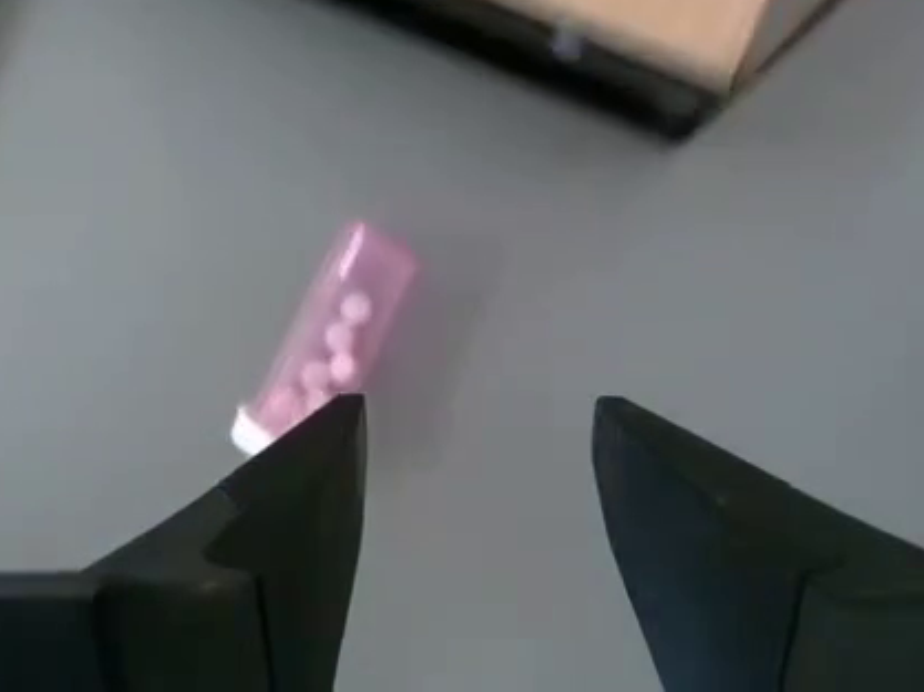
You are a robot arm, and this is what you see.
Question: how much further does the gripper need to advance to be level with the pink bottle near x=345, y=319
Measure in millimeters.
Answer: Approximately 80 millimeters.

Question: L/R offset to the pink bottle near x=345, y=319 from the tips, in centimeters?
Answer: Left by 2.9 centimeters.

